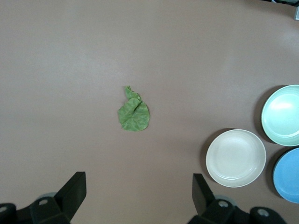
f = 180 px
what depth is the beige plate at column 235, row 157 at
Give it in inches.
Around 24.0 in.
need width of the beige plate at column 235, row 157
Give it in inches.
It measures about 7.9 in.
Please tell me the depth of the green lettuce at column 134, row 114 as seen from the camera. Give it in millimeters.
Roughly 588 mm from the viewpoint.
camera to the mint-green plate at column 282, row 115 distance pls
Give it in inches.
I'd estimate 23.2 in.
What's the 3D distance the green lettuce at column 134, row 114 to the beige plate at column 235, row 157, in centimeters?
It's about 37.1 cm.
